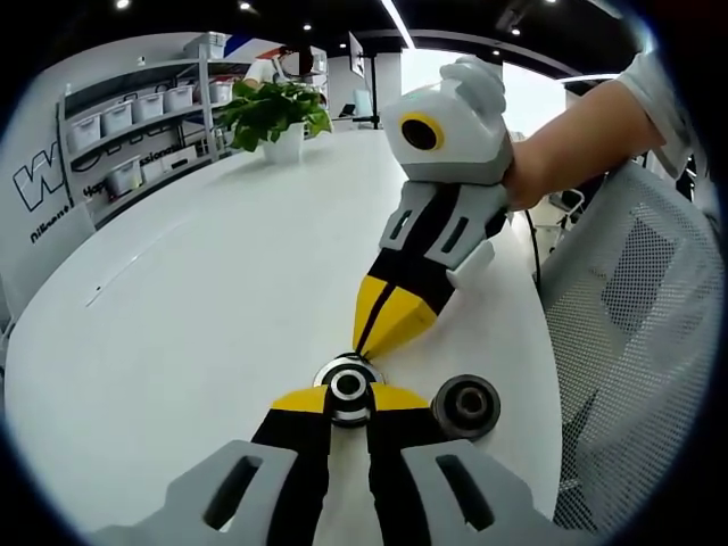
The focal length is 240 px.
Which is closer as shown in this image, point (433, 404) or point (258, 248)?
point (433, 404)

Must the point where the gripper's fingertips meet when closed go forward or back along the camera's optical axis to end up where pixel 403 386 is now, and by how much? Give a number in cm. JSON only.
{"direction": "forward", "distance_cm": 2.7}

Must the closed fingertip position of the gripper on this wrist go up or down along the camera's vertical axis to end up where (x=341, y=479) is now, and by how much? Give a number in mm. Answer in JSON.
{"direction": "down", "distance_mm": 51}

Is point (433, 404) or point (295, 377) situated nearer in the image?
point (433, 404)

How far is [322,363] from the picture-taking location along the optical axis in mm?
158

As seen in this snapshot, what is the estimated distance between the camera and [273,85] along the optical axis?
523 mm

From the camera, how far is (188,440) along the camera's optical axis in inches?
4.03

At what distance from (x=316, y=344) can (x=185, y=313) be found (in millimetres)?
145

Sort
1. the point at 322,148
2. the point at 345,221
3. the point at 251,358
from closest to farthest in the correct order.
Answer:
the point at 251,358 → the point at 345,221 → the point at 322,148

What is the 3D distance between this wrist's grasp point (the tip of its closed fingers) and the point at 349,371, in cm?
1.8

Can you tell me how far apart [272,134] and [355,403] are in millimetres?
720

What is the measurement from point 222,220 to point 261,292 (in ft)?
0.78

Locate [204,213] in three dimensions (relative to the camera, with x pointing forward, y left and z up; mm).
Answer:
(404, 316, 130)

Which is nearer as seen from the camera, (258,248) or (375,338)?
(375,338)

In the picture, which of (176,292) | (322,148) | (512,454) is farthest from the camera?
(322,148)

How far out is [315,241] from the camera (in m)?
0.28

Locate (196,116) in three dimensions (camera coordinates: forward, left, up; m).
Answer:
(1.709, 1.769, 1.735)

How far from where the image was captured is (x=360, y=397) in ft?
0.39

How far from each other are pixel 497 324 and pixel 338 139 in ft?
3.85

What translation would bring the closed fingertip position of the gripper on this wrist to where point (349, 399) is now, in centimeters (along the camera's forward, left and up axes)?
(0.2, 0.9, -0.7)

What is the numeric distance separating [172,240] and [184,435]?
350 mm

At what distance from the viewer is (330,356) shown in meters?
0.16

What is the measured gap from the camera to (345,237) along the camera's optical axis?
287 millimetres

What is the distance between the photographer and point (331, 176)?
50.1cm

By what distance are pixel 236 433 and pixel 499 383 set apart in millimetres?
178

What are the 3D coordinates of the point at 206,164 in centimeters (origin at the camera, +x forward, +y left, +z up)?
(190.1, 156.8, 115.2)

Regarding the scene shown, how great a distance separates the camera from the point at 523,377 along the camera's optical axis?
0.14m
